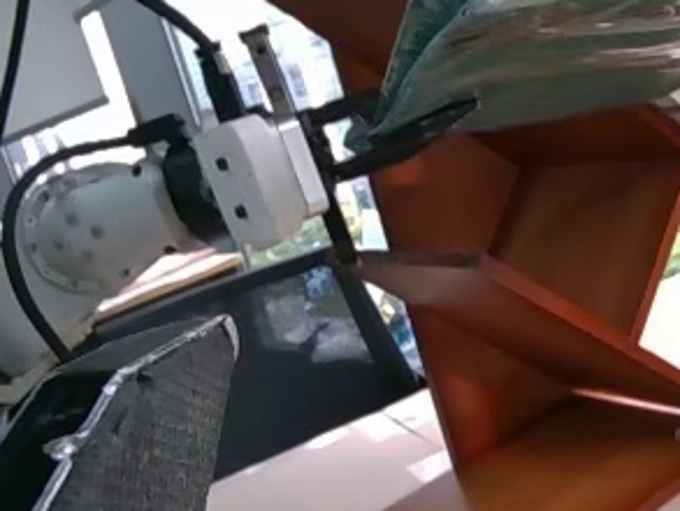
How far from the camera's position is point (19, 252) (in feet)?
1.304

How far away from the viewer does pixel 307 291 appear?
39.22 inches

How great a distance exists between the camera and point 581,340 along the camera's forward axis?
0.463m

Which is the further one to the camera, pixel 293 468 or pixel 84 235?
pixel 293 468

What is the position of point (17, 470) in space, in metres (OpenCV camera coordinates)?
(-0.023, 0.015, 0.070)

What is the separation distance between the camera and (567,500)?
498 millimetres

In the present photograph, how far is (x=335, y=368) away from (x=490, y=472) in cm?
43.1

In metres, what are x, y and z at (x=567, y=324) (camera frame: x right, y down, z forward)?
(0.111, 0.034, 0.439)

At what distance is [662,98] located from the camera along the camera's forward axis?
450 millimetres

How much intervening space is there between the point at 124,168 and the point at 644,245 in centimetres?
27.9

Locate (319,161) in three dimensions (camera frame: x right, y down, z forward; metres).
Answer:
(-0.007, -0.037, 0.367)

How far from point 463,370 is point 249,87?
0.278m

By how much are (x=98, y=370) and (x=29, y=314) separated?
335 millimetres

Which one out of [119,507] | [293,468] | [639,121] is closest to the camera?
[119,507]

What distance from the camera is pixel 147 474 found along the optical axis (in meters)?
0.080

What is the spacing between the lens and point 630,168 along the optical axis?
0.534 metres

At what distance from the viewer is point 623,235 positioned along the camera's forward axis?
0.512m

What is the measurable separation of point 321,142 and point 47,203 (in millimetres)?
117

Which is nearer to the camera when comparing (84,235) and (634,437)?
(84,235)

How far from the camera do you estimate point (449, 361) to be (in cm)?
58.0

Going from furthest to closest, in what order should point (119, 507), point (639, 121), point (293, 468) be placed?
point (293, 468), point (639, 121), point (119, 507)

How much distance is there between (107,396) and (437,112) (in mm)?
288
